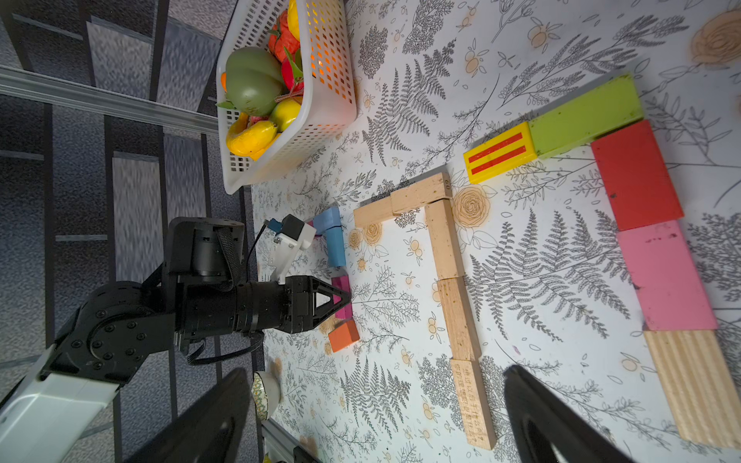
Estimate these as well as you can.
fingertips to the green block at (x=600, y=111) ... 22 cm
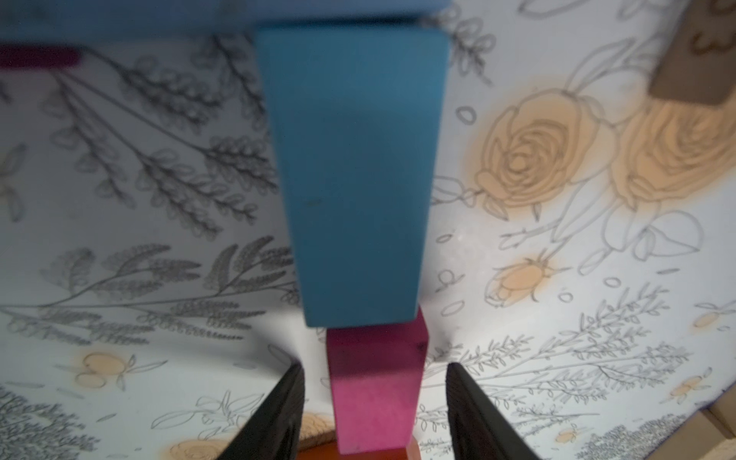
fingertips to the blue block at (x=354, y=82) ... 9 cm
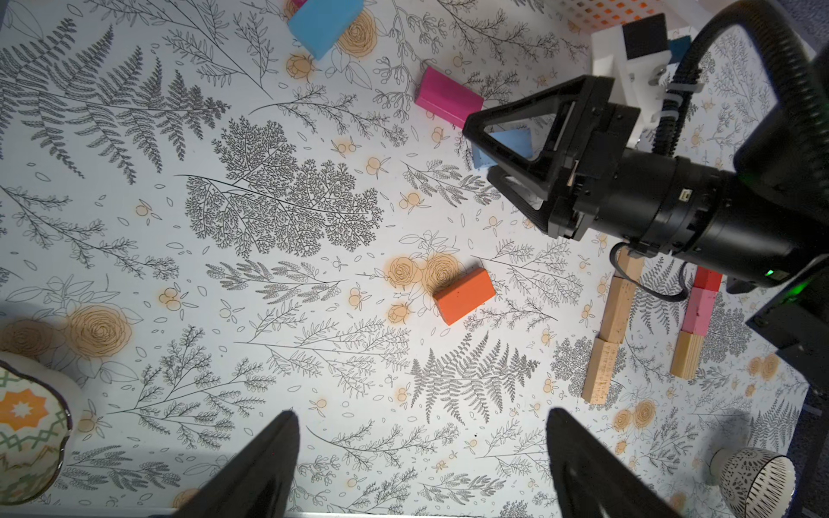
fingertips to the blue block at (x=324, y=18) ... 28 cm
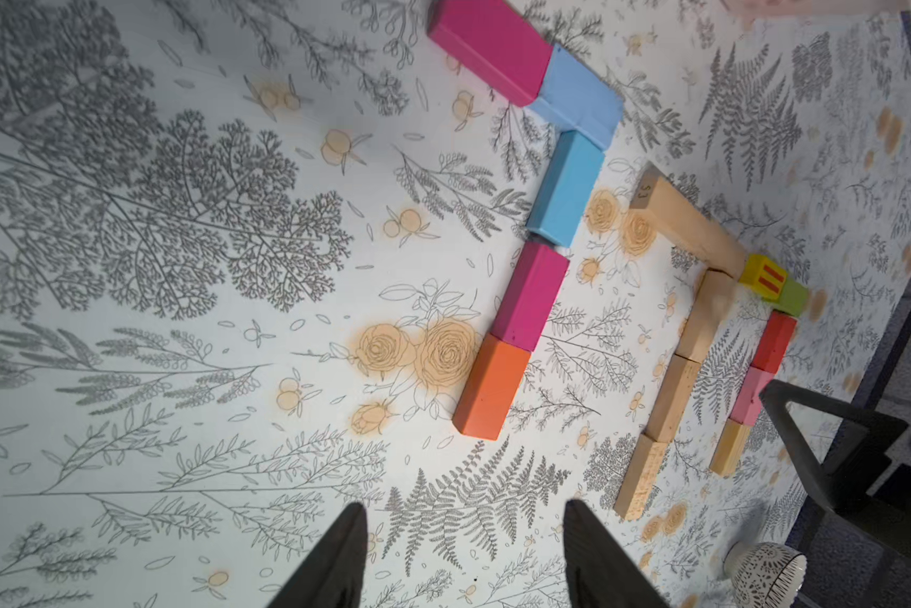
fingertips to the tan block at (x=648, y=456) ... 29 cm
